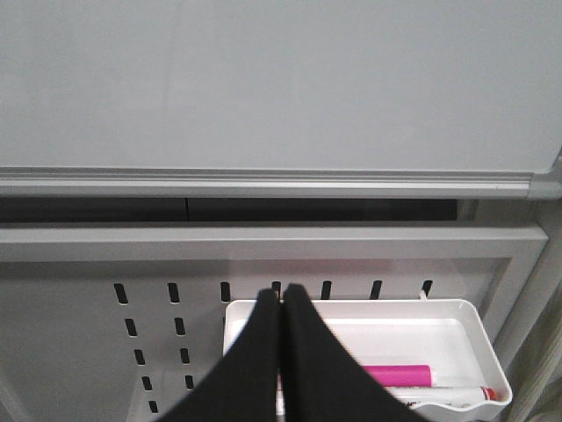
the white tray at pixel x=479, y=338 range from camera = 33.5 cm
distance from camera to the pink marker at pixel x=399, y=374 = 31.1 cm
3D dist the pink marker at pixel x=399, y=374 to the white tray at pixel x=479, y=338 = 7.4 cm
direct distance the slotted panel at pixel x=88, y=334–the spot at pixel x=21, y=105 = 22.0 cm
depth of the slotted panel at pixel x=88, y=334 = 37.8 cm
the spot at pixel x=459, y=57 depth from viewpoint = 24.5 cm
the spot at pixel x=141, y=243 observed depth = 31.3 cm
